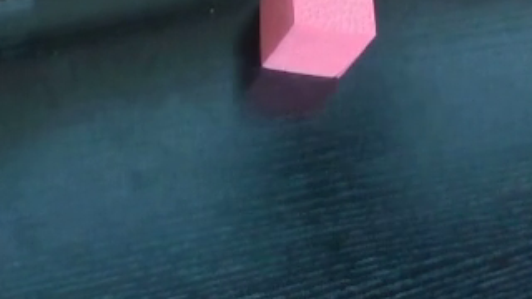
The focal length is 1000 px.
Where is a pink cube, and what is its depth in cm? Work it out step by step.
Pixel: (316, 7)
Endpoints: (262, 7), (374, 22)
Apparent span = √((374 - 262)² + (22 - 7)²) = 113 px
Actual span ≈ 5.1 cm
Depth = focal length × actual span / apparent span = 1000 × 5.1 / 113 = 45.1 cm
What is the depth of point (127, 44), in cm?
43.3
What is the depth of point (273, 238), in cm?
40.6
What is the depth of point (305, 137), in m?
0.432
